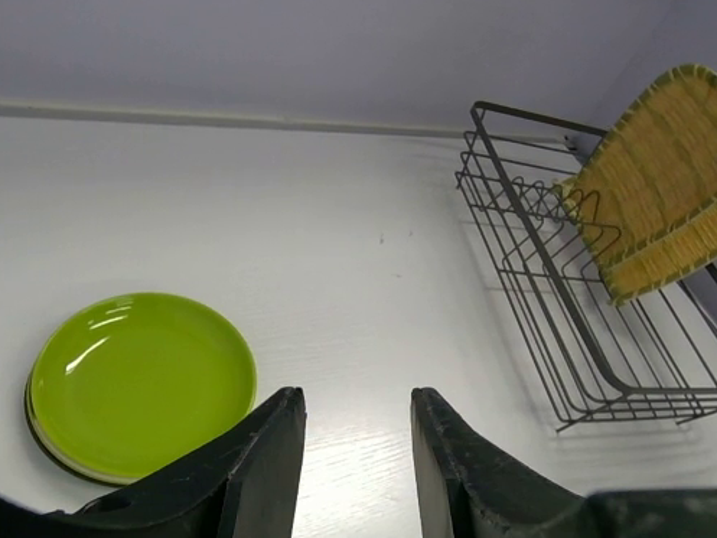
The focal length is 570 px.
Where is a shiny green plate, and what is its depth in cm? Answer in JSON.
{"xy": [144, 378], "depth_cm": 41.9}
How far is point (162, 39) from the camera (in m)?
0.588
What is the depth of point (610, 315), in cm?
70.4
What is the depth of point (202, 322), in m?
0.448
